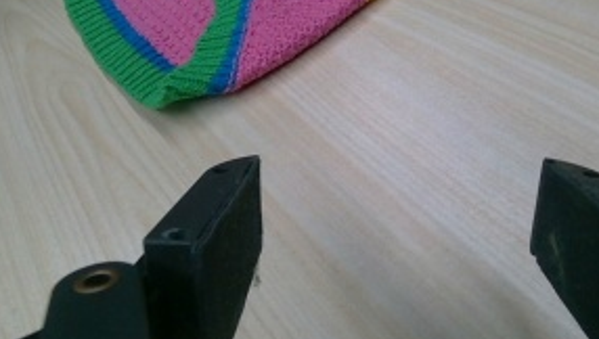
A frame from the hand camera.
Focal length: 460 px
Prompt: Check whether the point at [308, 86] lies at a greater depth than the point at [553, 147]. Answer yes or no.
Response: Yes.

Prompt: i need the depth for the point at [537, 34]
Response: Close to 160 millimeters.

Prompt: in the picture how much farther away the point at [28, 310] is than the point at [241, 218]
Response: About 85 millimeters.

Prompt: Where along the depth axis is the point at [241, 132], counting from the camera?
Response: About 183 millimeters from the camera.

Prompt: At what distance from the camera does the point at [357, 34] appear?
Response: It's about 190 millimeters away.

